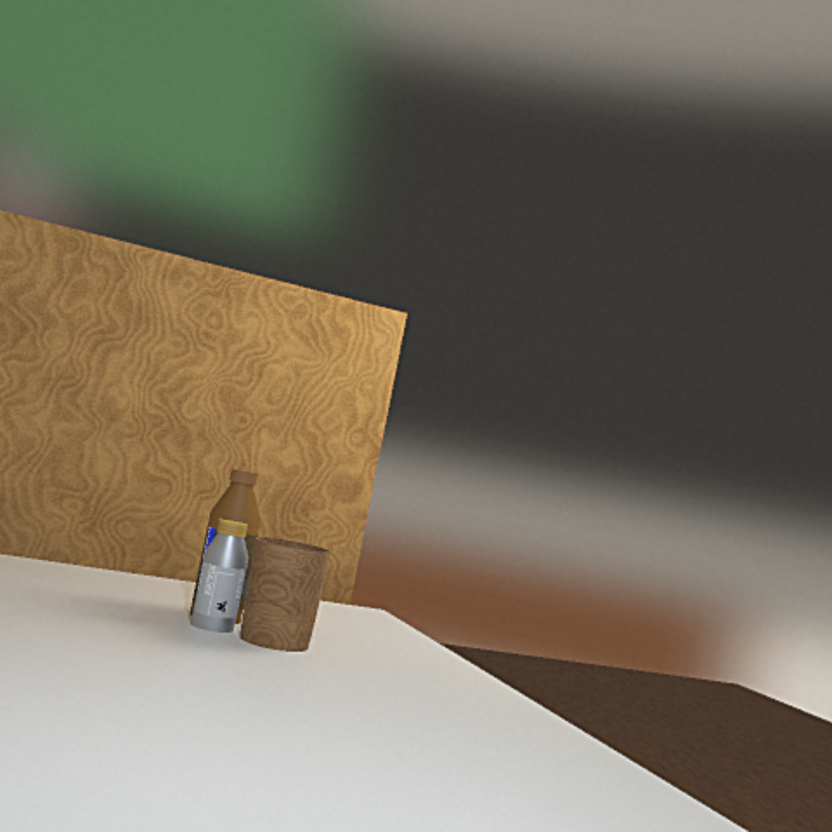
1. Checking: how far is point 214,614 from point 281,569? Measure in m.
0.09 metres
